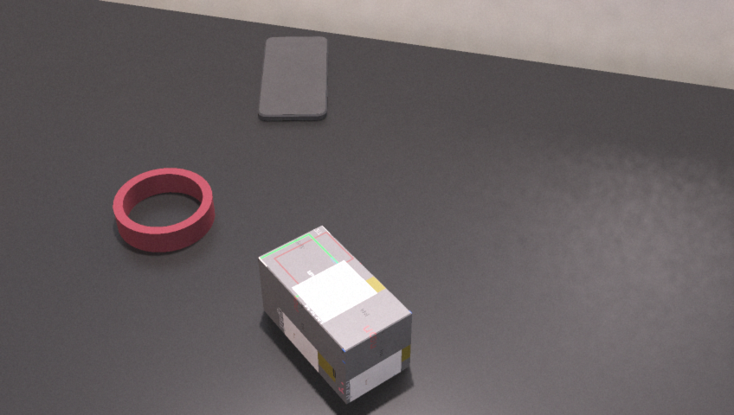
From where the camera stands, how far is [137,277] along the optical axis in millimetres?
898

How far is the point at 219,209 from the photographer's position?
0.965 m

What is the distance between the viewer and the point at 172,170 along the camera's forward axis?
0.971 m

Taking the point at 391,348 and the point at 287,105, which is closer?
the point at 391,348

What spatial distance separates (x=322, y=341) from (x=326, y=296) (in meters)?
0.036

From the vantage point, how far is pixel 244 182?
994mm

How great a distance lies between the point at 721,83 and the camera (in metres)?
1.197

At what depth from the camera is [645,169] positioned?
1008 mm

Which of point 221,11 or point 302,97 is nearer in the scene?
point 302,97

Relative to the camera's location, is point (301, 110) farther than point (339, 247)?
Yes

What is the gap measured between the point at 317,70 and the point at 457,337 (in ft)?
1.350

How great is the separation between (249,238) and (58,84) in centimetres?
34.8

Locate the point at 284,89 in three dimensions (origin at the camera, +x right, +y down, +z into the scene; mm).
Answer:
(-92, -132, 1098)

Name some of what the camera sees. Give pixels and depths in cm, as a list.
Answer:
- phone [294, 79]: 111.3 cm
- box [336, 313]: 77.6 cm

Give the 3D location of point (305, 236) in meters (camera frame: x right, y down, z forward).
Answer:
(-0.053, 0.025, 0.840)

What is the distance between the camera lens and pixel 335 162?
1.018 meters

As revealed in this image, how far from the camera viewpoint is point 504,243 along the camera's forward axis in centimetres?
92.9

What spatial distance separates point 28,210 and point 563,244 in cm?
52.1
